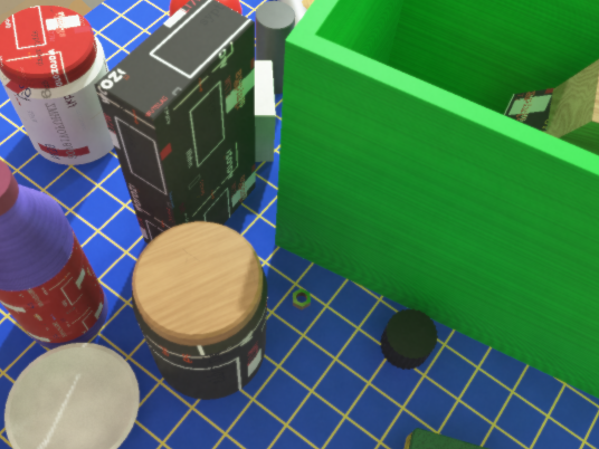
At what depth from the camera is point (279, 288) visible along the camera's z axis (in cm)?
50.0

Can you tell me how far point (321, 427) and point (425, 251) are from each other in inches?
5.54

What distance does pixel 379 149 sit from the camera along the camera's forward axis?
359 mm

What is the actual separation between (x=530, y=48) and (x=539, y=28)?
0.020 meters

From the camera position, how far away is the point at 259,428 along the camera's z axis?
1.477ft

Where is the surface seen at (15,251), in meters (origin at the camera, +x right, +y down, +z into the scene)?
(-0.148, 0.014, 0.355)

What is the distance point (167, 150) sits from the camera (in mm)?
375

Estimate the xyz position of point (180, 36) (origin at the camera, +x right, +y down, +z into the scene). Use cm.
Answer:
(-6.6, -10.5, 37.3)

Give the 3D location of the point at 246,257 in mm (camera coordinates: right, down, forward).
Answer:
(-30, 19, 375)

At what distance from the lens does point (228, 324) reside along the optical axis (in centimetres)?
35.5

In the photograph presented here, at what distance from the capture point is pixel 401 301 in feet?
1.620

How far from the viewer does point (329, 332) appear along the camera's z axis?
19.11 inches

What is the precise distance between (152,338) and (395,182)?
0.161m

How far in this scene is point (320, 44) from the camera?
0.325m

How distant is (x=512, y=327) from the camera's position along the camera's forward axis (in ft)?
1.470
